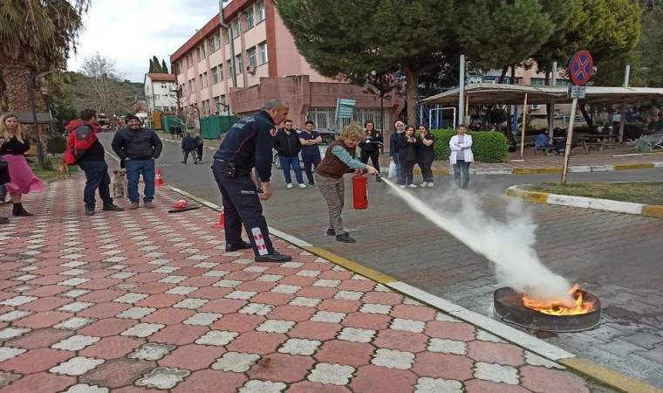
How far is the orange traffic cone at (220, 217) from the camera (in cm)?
675.4
